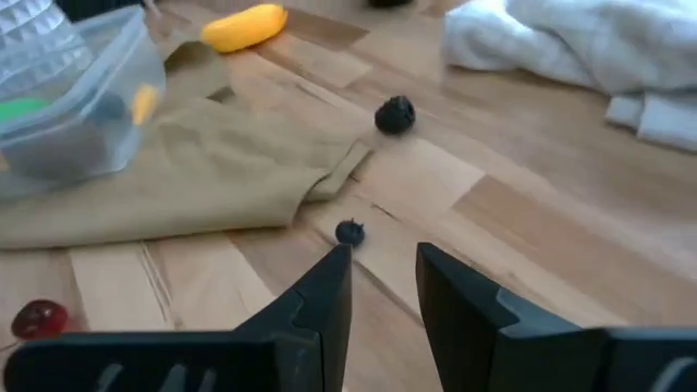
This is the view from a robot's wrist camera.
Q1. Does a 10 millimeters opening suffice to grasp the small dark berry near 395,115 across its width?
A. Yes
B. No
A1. B.

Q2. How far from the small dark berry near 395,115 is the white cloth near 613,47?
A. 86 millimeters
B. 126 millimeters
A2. B.

